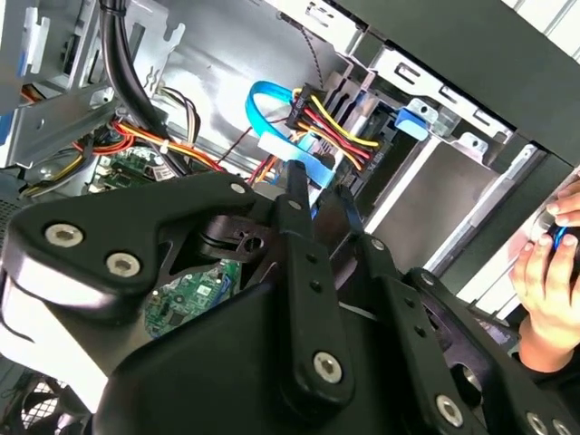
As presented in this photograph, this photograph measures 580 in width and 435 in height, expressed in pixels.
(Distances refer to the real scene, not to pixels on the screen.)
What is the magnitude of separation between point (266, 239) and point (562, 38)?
36.6 cm

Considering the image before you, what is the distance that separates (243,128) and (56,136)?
0.517 feet

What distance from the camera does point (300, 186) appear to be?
0.132 metres

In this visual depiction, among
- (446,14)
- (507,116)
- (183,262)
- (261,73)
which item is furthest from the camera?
(261,73)

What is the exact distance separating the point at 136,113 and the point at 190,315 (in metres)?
0.262

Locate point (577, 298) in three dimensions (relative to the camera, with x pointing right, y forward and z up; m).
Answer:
(0.300, 0.369, -0.086)

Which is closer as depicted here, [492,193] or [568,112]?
[568,112]

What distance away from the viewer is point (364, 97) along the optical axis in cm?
20.6

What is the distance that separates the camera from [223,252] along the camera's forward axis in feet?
0.350

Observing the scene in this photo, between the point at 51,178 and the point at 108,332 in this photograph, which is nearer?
the point at 108,332

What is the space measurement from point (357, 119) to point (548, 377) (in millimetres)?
527

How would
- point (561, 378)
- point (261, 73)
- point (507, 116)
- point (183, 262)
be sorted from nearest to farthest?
point (183, 262) < point (507, 116) < point (261, 73) < point (561, 378)

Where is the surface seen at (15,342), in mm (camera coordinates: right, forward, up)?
(-57, 74, -27)

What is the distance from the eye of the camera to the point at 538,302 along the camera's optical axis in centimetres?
40.1

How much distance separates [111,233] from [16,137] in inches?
5.70

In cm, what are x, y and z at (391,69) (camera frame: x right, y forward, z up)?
(4.6, 15.8, 6.5)

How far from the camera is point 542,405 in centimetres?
8.2

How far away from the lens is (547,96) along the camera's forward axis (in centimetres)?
16.3

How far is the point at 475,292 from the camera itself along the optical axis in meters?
0.446

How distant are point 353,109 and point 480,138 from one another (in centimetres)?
7.1

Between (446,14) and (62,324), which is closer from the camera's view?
(62,324)

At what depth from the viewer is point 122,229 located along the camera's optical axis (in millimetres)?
74

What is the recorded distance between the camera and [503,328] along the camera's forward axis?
1.530 feet
